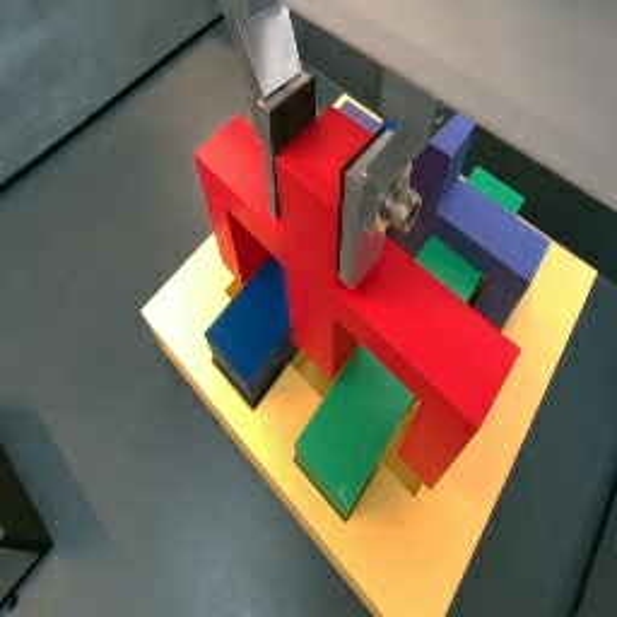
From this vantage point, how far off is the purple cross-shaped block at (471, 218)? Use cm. 23.3
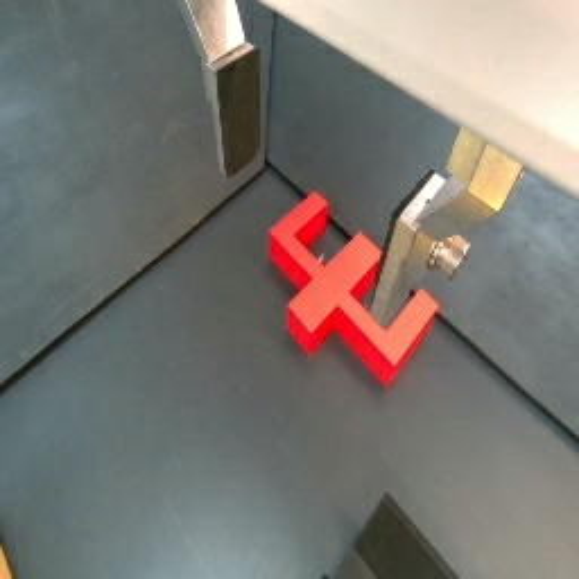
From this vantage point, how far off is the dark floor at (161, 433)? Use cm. 29.3
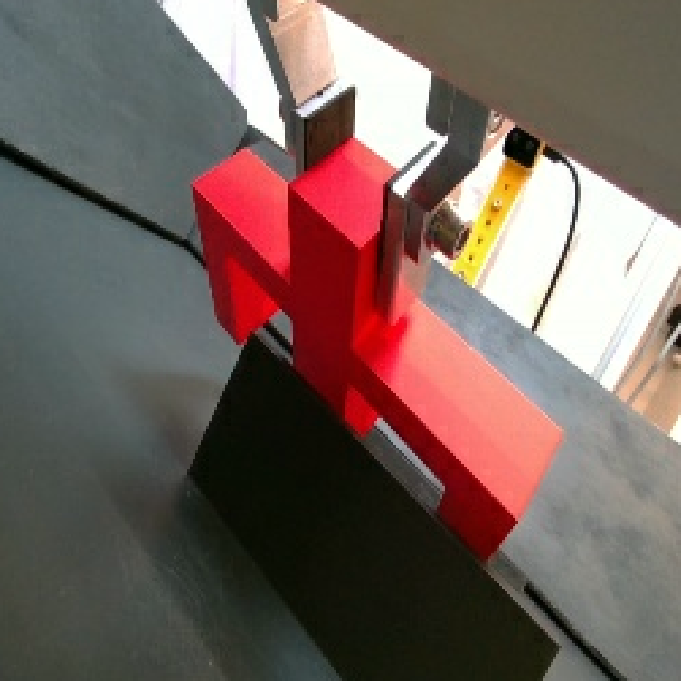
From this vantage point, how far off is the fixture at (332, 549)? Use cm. 13.6
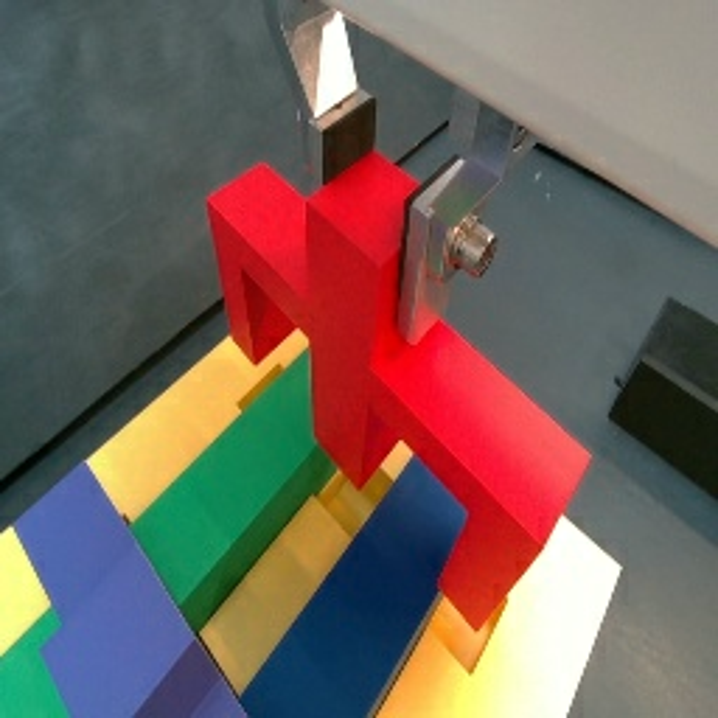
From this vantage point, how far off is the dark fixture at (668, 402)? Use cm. 28.4
